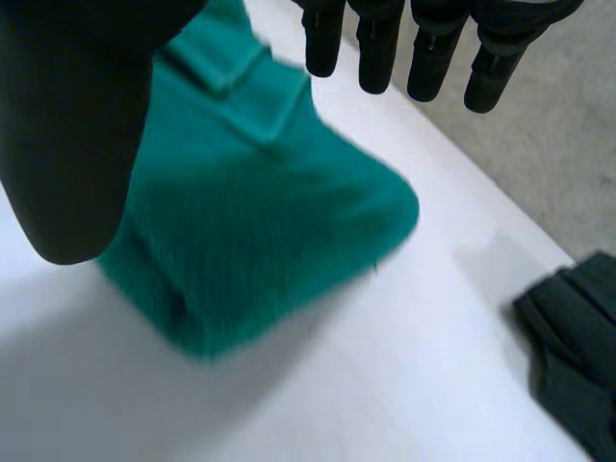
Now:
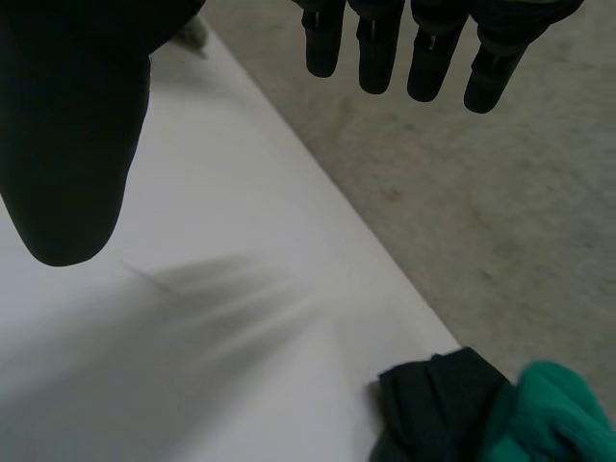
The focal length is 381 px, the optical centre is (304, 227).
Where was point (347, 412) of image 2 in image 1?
[493, 332]
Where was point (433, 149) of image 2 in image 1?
[531, 44]
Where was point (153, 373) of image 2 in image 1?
[313, 305]
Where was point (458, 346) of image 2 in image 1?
[574, 261]
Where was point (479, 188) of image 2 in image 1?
[594, 79]
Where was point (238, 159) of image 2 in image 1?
[321, 87]
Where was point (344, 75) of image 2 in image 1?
out of view
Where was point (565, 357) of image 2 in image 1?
out of view
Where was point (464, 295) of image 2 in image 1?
[578, 207]
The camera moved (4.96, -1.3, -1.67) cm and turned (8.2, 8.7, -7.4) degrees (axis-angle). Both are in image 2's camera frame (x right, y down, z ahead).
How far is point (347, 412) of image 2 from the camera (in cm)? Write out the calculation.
In image 1: (493, 332)
Lens distortion: small
Without the rotation = (493, 332) rotated by (-8.2, -8.7, 7.4) degrees = (415, 405)
Shift in x = 415 − 347 = 68 px
Pixels from centre = 415 − 304 = 111 px
Depth = (focal length × move right − pixels from centre × move ahead) / shift = (381 × 4.96 − 111 × (-1.67)) / 68 = (1889.76 − (-185.37)) / 68 = 2075.13 / 68 = 30.5 cm
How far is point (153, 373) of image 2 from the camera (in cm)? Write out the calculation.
In image 1: (313, 305)
Lens distortion: small
Without the rotation = (313, 305) rotated by (-8.2, -8.7, 7.4) degrees = (240, 362)
Shift in x = 240 − 153 = 87 px
Pixels from centre = 240 − 304 = -64 px
Depth = (focal length × move right − pixels from centre × move ahead) / shift = (381 × 4.96 − (-64) × (-1.67)) / 87 = (1889.76 − 106.88) / 87 = 1782.88 / 87 = 20.5 cm
